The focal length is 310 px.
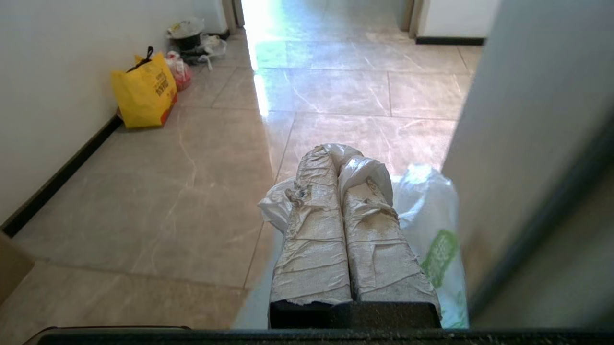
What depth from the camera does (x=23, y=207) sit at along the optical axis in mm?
995

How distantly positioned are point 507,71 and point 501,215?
128 millimetres

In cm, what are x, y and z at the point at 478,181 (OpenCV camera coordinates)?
(17.5, 0.8, 31.9)

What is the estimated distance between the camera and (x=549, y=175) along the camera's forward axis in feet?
0.682

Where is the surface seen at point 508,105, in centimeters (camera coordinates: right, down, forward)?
(17.5, -6.0, 26.8)

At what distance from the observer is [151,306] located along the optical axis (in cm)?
79.2

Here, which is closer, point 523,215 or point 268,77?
point 523,215

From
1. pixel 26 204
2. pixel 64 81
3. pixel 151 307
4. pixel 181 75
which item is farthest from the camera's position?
pixel 181 75

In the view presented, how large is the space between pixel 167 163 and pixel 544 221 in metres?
1.196

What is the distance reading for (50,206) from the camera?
3.432ft

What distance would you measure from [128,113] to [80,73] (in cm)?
21.1

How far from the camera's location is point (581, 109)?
0.182 m

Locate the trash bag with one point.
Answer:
(429, 225)

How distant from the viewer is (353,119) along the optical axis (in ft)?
4.420

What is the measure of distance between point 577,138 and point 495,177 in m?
0.101

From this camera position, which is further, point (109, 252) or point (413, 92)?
point (413, 92)

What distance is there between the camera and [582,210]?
0.198 metres

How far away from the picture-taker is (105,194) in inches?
42.45
